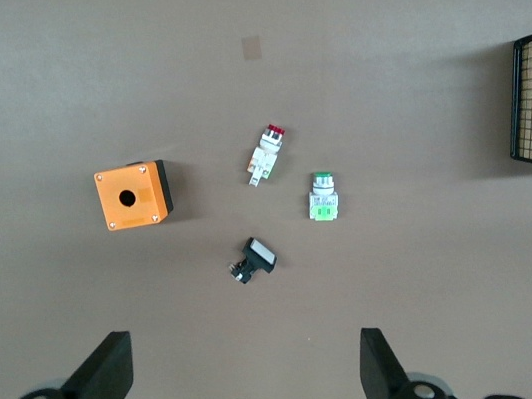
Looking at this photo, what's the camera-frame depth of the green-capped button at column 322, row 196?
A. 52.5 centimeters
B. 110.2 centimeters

A

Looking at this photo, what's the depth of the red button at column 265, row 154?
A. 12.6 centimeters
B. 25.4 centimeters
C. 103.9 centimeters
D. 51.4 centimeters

D

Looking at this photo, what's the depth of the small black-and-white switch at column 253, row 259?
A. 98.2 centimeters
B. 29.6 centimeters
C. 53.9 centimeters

C

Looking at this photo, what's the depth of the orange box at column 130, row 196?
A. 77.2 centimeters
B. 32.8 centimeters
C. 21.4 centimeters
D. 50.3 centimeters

D

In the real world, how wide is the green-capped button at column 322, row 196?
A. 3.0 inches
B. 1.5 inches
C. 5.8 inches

B

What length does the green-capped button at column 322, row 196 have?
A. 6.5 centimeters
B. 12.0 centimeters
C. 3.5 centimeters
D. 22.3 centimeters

A

